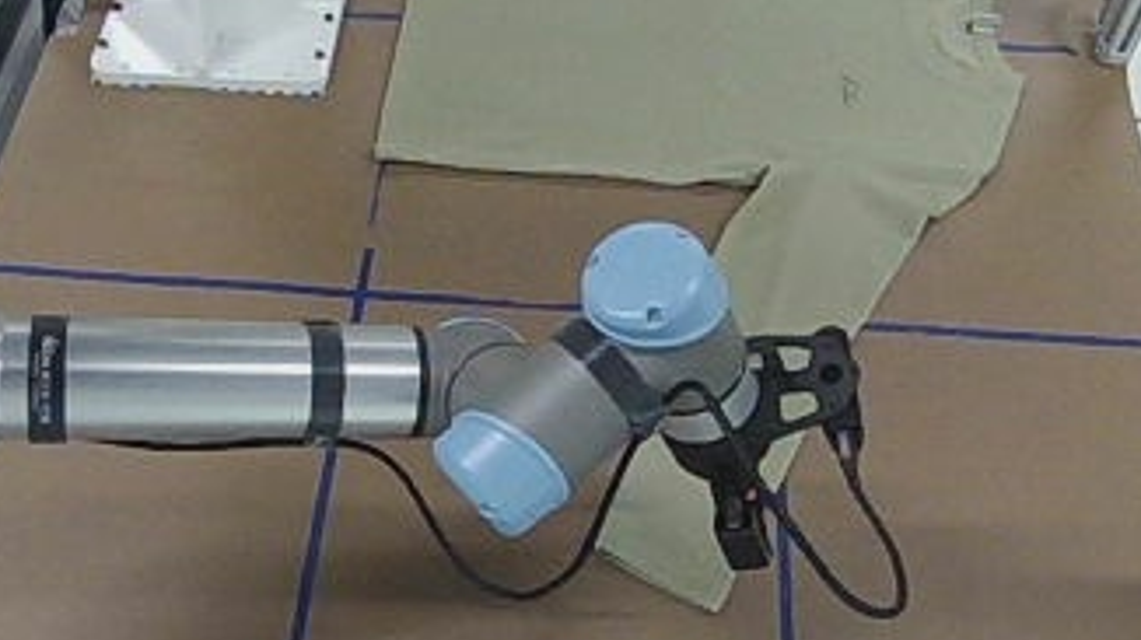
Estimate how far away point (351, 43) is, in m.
1.459
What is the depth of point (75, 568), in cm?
109.0
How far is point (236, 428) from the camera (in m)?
0.796
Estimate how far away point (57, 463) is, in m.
1.148
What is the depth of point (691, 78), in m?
1.424
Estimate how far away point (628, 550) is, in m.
1.090
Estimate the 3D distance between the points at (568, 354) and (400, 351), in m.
0.147
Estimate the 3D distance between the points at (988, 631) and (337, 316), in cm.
64.4
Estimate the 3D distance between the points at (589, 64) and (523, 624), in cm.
66.6
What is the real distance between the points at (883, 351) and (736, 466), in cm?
43.4
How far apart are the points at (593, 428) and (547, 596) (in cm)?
39.0
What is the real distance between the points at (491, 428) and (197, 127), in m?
0.802
